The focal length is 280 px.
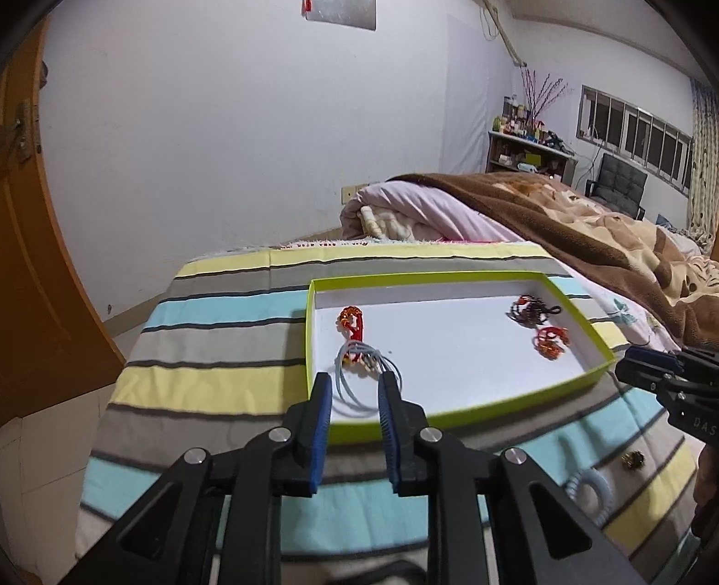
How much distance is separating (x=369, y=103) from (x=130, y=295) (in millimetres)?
1411

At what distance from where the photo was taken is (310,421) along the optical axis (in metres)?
0.081

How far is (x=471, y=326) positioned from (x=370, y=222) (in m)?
0.444

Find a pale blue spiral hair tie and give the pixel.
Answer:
[587, 490]

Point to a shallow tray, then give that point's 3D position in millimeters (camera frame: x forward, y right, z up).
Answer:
[454,279], at (285, 100, 14)

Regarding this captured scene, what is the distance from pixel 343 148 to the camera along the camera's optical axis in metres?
1.238

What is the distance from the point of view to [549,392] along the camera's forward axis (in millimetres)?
167

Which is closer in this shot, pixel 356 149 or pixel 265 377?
pixel 265 377

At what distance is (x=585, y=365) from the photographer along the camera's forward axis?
213 mm

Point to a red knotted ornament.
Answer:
(354,324)

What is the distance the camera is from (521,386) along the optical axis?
0.200m

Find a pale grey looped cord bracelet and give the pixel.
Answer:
[364,382]

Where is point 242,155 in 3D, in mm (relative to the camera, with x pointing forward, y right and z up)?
(966, -464, 553)

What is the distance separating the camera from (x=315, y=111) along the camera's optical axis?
3.442 ft

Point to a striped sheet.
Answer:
(211, 359)

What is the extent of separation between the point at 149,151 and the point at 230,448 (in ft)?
3.508

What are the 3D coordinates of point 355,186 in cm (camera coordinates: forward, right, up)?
(140.1, -2.0, 55.0)

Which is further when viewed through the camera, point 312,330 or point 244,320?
point 244,320

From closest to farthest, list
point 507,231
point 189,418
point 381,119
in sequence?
1. point 189,418
2. point 507,231
3. point 381,119

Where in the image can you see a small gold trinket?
[631, 461]

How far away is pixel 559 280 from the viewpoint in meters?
0.336

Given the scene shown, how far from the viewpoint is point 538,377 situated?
0.206 meters

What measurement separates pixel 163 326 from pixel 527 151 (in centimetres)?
263.5
